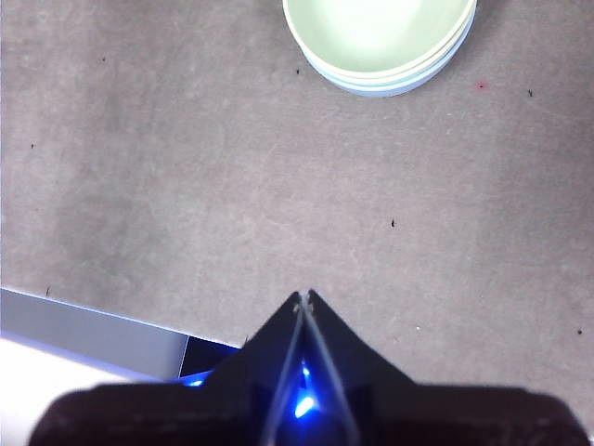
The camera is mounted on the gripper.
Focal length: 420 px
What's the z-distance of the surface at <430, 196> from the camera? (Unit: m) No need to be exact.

0.35 m.

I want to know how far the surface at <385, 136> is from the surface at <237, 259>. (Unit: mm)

172 mm.

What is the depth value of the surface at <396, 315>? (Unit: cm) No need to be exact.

34 cm.

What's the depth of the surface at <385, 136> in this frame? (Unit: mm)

362 mm.

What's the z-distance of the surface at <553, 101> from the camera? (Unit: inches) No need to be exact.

13 in.

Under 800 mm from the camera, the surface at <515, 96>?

Yes.

